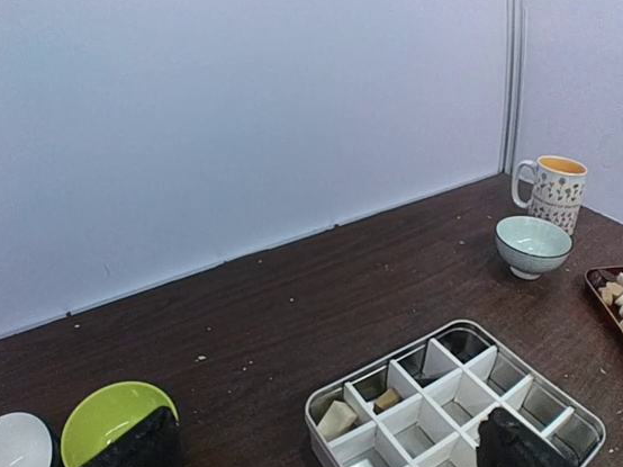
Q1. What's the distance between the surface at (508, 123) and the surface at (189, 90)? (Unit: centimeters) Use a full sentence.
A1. The distance from the surface at (508, 123) to the surface at (189, 90) is 72 cm.

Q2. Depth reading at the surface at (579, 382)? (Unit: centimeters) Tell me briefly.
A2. The surface at (579, 382) sits 30 cm from the camera.

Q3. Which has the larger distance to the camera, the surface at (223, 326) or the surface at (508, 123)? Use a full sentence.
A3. In terms of distance to the camera, between the surface at (223, 326) and the surface at (508, 123) the larger belongs to the surface at (508, 123).

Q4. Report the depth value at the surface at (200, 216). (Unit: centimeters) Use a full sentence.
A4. In camera coordinates, the surface at (200, 216) has a depth of 56 cm.

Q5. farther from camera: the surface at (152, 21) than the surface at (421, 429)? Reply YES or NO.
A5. YES

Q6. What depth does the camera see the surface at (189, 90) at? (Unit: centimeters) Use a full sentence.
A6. Relative to the camera, the surface at (189, 90) sits at a depth of 48 cm.

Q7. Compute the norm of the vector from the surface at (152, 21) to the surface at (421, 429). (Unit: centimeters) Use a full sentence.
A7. Measured point to point, the surface at (152, 21) and the surface at (421, 429) are 56 cm apart.

